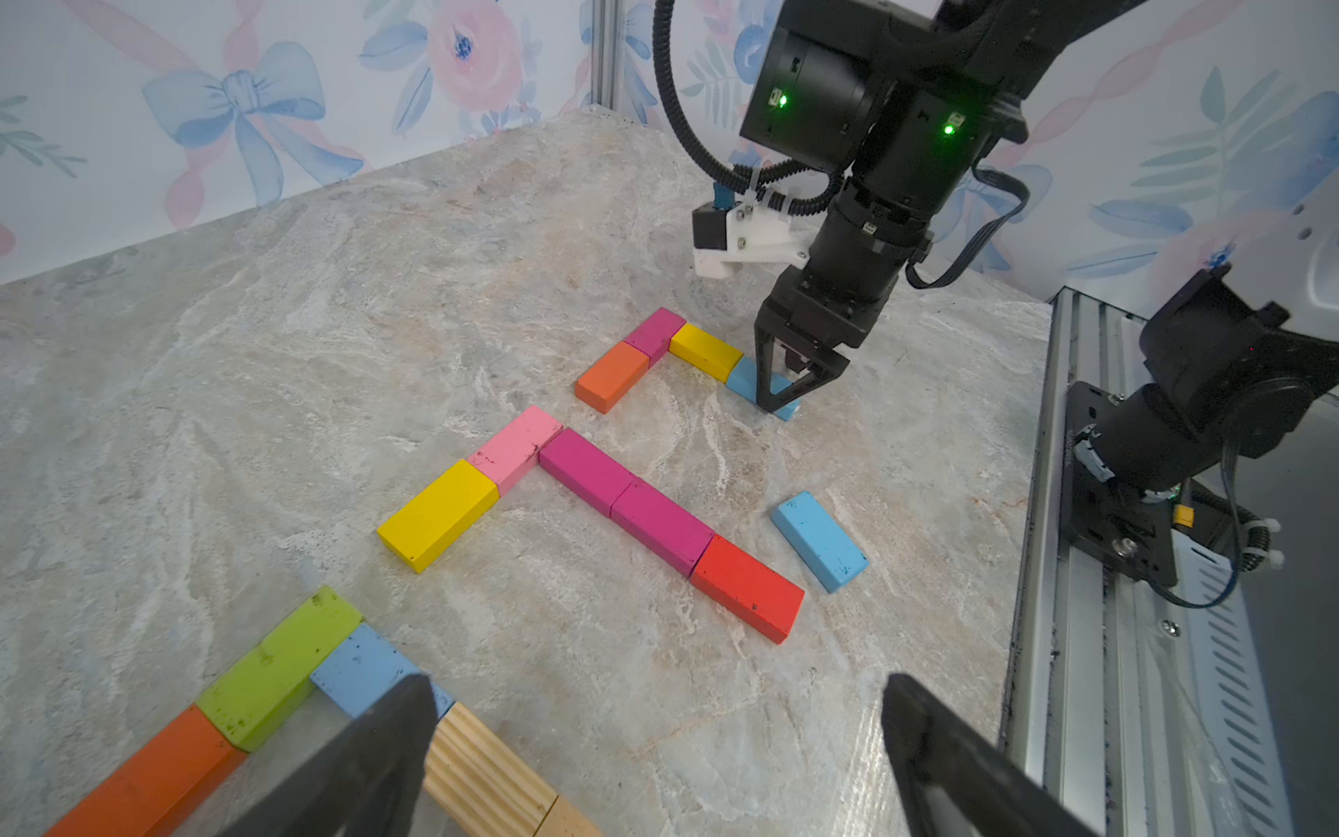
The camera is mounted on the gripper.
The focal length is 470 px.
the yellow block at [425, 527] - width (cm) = 3
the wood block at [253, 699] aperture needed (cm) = 3
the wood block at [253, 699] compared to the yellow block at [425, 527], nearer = wood block
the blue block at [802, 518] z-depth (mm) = 302
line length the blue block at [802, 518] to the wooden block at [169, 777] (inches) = 13
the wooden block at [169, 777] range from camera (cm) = 19
